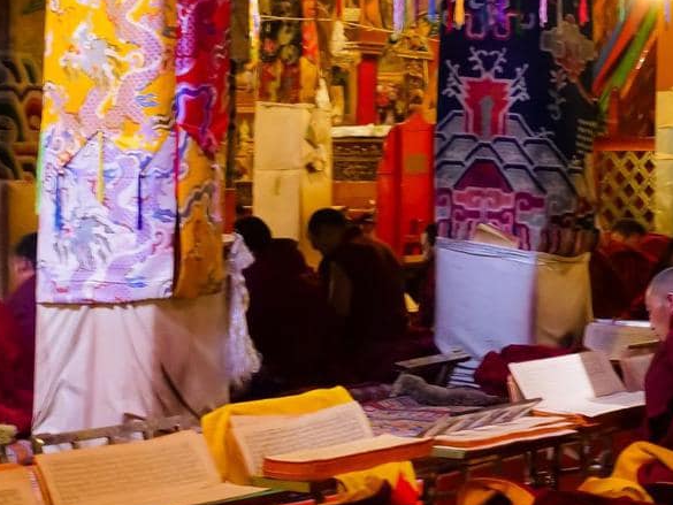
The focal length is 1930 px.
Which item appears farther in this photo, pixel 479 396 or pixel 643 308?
pixel 643 308

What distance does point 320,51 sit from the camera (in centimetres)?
1305

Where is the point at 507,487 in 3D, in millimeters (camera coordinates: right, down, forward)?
(450, 617, 5116)

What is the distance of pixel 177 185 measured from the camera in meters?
6.74

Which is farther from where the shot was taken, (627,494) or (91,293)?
(91,293)

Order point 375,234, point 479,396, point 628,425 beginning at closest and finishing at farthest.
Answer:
point 628,425 → point 479,396 → point 375,234

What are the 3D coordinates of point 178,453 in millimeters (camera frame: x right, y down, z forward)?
(-412, 526, 5052)

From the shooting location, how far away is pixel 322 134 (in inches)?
517

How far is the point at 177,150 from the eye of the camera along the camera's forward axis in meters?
6.74

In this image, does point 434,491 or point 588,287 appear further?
point 588,287

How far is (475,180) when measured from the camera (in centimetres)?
919

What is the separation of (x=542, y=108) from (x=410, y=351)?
5.26 feet

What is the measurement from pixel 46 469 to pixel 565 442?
2.16 metres

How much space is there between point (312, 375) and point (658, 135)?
436 cm

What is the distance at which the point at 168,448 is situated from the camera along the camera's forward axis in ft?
16.5

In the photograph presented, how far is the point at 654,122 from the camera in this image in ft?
43.6

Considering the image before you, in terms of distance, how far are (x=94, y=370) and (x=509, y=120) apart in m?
3.03

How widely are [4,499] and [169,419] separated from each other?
1685 millimetres

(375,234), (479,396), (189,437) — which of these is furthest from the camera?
(375,234)

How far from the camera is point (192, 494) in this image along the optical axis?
4.87 m

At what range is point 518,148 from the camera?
910 centimetres

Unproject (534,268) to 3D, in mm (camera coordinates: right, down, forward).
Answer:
(924, 75, 9075)

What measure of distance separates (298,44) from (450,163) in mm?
3889
